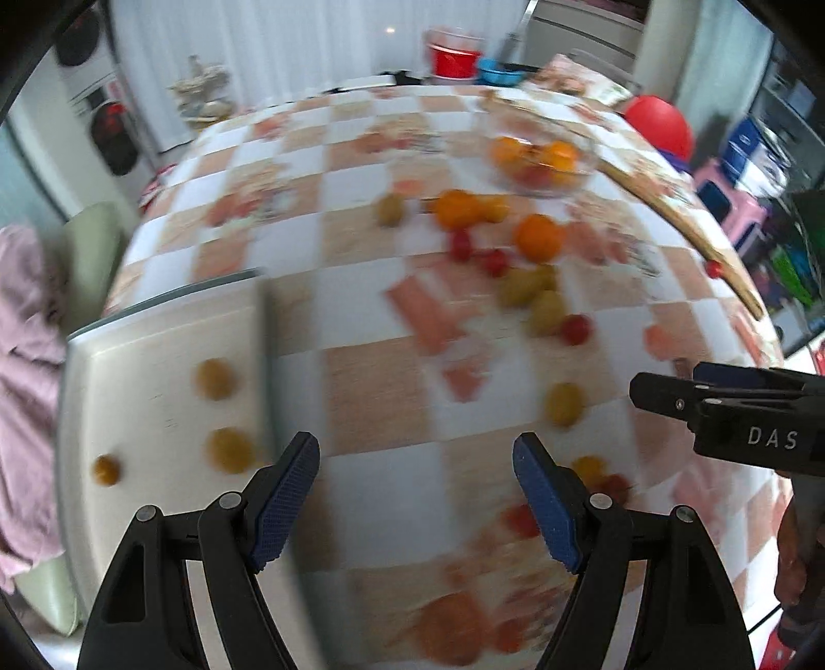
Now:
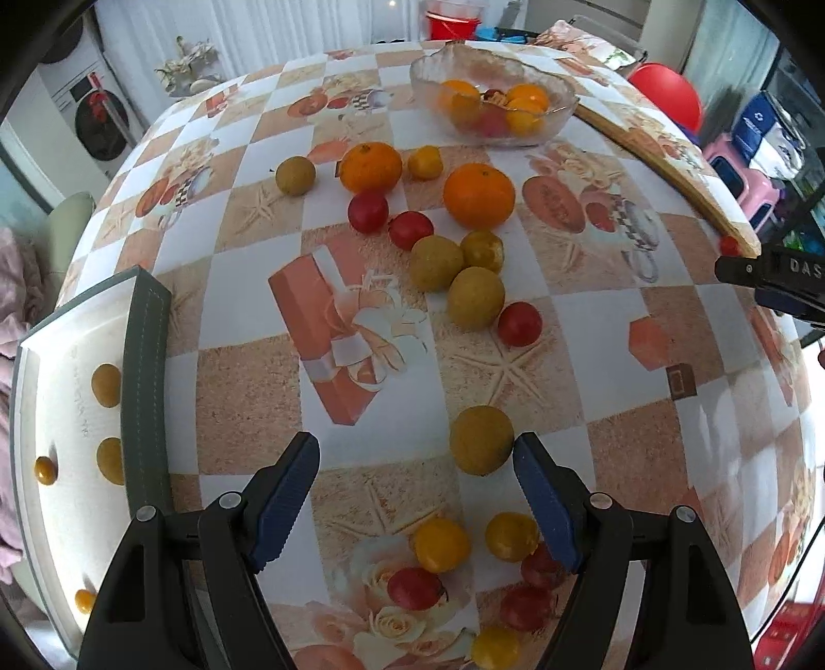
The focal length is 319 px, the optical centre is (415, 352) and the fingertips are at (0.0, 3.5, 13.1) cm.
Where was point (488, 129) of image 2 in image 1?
[534, 181]
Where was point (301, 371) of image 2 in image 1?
[423, 364]
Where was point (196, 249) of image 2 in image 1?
[293, 262]
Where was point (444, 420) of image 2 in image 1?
[536, 396]
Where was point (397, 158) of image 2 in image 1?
[475, 203]
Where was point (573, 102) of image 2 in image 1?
[595, 158]
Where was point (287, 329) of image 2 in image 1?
[407, 332]
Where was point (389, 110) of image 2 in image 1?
[449, 156]
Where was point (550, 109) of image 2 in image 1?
[578, 164]
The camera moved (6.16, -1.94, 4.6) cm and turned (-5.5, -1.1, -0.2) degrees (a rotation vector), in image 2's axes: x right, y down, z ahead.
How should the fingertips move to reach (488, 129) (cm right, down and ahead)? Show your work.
Match in image 1: (534, 181)
Lens distortion: too large to triangulate
Estimated depth ≈ 16.9 cm
Right of the camera ≈ 4.8 cm
Down from the camera ≈ -14.7 cm
Offset = (right, down, depth) − fingertips = (4.8, -14.7, 16.9) − (0.0, 3.5, 13.1) = (4.8, -18.2, 3.8) cm
If I closed now, would that point be between the fingertips? no
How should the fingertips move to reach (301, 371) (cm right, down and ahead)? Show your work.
Match in image 1: (423, 364)
Lens distortion: small
Without the rotation = (423, 364) rotated by (5.5, 1.1, 0.2) degrees = (429, 333)
Disparity in x = 429 − 301 = 128 px
Pixels from centre = 429 − 415 = 14 px
Depth = (focal length × move right − pixels from centre × move ahead) ÷ disparity = (319 × 6.16 − 14 × 4.6) ÷ 128 = (1965.04 − 64.4) ÷ 128 = 1900.64 ÷ 128 = 14.8 cm
Right of the camera ≈ -5.6 cm
Down from the camera ≈ 0.9 cm
Offset = (right, down, depth) − fingertips = (-5.6, 0.9, 14.8) − (0.0, 3.5, 13.1) = (-5.6, -2.6, 1.7) cm
If I closed now, would that point be between the fingertips? no
